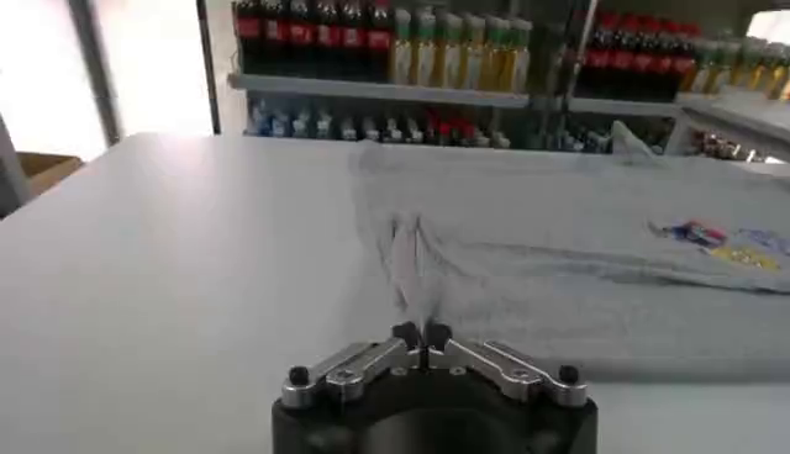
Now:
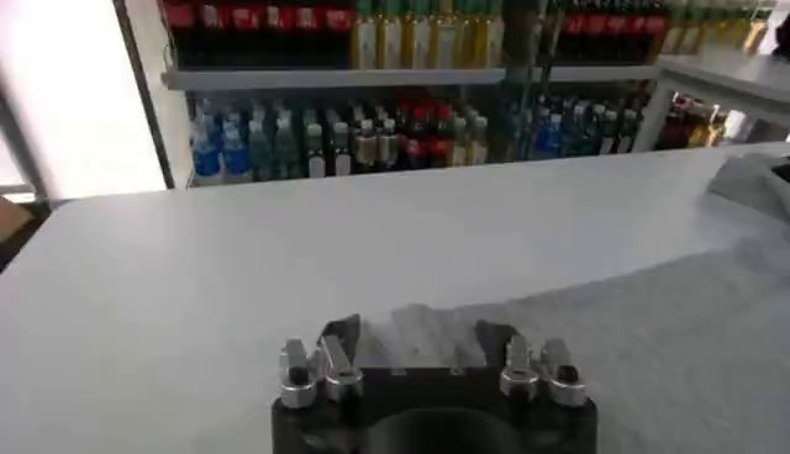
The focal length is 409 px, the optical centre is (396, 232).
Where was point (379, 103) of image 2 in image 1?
[412, 117]
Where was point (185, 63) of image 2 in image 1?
[249, 69]
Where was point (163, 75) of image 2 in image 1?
[229, 76]
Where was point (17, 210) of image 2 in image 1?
hidden
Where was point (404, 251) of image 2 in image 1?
[358, 184]
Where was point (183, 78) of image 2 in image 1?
[246, 80]
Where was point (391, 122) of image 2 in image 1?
[419, 134]
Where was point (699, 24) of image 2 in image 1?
[730, 68]
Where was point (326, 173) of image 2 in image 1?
hidden
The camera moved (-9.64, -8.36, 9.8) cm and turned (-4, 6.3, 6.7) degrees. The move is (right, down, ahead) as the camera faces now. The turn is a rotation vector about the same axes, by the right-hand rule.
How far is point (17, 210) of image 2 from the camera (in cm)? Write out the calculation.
In image 1: hidden, so can't triangulate
Depth ≈ 145.4 cm
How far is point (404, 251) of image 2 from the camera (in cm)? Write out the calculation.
In image 1: (358, 184)
Lens distortion: small
With the camera's turn undone = (358, 184) rotated by (4, -6.3, -6.7) degrees = (304, 161)
Disparity in x = 304 - 404 = -100 px
Pixels from centre = 304 - 396 = -92 px
Depth = (focal length * move right - pixels from centre * move ahead) / disparity = (409 * (-9.64) - (-92) * 9.8) / (-100) = (-3942.76 - (-901.6)) / (-100) = -3041.16 / (-100) = 30.4 cm
